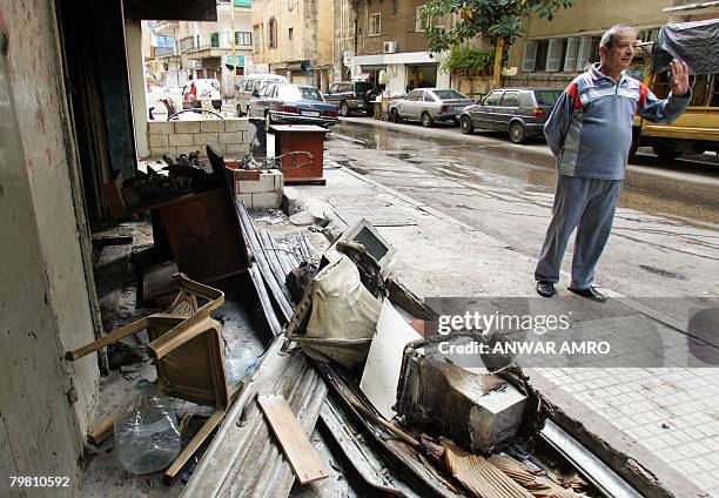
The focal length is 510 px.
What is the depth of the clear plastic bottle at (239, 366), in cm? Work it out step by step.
Edge pixels: (241, 349), (241, 381)
Real span ≈ 22.4 cm
Apparent span = 381 - 349 = 32 px
Depth = focal length * real span / apparent span = 510 * 22.4 / 32 = 357.0 cm
